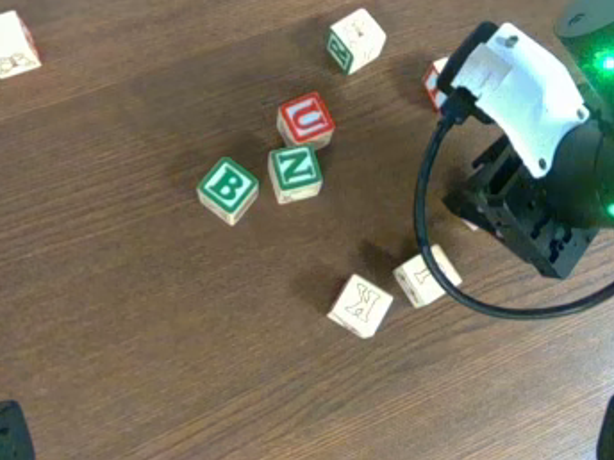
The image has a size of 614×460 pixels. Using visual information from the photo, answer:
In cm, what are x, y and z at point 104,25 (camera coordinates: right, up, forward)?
(-15.3, 15.4, 43.8)

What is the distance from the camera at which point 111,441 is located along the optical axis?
368mm

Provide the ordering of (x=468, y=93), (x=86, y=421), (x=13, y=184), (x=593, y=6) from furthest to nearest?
(x=13, y=184), (x=86, y=421), (x=468, y=93), (x=593, y=6)

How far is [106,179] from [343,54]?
0.19m

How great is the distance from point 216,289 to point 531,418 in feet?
0.76

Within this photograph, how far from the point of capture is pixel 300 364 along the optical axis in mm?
390

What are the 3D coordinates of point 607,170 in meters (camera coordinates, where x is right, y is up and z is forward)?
(0.145, 0.029, 0.276)

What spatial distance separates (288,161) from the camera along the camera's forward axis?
0.39m

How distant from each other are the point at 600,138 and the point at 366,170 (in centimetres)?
17.5

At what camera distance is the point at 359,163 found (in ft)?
1.41

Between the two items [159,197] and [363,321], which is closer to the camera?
[363,321]

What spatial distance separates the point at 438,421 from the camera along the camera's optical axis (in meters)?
0.39

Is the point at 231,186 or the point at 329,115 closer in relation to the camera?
the point at 231,186

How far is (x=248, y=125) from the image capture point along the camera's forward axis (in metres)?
0.43

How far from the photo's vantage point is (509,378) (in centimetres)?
40.0

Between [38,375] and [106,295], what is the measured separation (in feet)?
0.21

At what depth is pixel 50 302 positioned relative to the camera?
386 mm

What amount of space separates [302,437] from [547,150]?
233 mm

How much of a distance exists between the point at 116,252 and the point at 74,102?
0.12 m

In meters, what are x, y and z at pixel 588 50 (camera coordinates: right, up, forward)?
(0.108, 0.069, 0.219)

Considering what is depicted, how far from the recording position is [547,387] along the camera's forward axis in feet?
1.31

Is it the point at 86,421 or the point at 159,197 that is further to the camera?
the point at 159,197

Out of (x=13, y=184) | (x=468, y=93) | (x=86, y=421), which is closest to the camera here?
(x=468, y=93)
